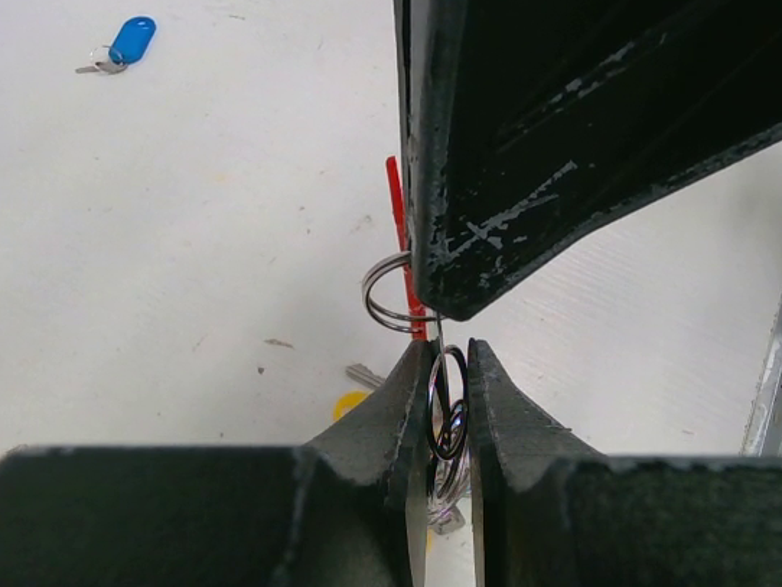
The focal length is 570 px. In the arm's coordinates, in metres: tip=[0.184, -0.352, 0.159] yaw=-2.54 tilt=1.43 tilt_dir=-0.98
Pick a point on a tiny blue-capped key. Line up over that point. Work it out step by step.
Tiny blue-capped key: pixel (129, 46)
Where the gripper would land: (455, 352)
Offset right in the picture ~ -0.219 m
Offset up in the picture ~ 0.274 m
Picture right, in the arm's axes = (cos(yaw), sin(yaw)) = (cos(-2.54), sin(-2.54)) = (-0.824, -0.566)
Picture up, in the arm's axes = (-sin(yaw), cos(yaw)) = (0.566, -0.824)
Move = offset right * picture right + offset up * picture up = -0.219 * (-0.824, -0.566) + 0.274 * (0.566, -0.824) = (0.336, -0.102) m
New position = tip + move = (0.184, -0.352) + (0.336, -0.102) = (0.520, -0.454) m
Distance to move = sqrt(0.336**2 + (-0.102)**2) = 0.351 m
Already lined up (within 0.02 m)? 0.351 >= 0.02, so no
